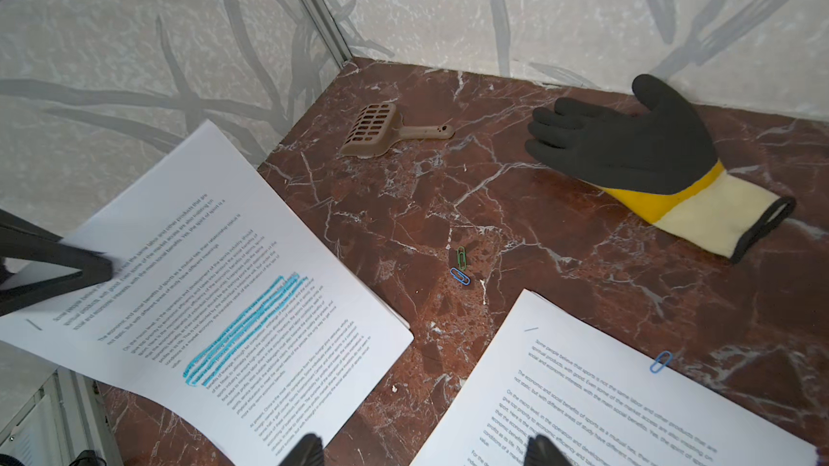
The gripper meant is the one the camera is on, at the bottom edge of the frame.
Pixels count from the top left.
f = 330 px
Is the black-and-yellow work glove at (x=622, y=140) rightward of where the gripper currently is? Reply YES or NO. YES
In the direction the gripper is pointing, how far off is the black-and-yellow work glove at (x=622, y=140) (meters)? 0.284
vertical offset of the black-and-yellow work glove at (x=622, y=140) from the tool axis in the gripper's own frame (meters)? up 0.043
